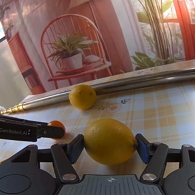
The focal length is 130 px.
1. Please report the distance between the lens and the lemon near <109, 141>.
Approximately 11.6 cm.
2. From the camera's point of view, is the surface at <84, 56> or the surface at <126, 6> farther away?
The surface at <84, 56>.
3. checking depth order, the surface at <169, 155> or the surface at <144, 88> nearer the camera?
The surface at <169, 155>.
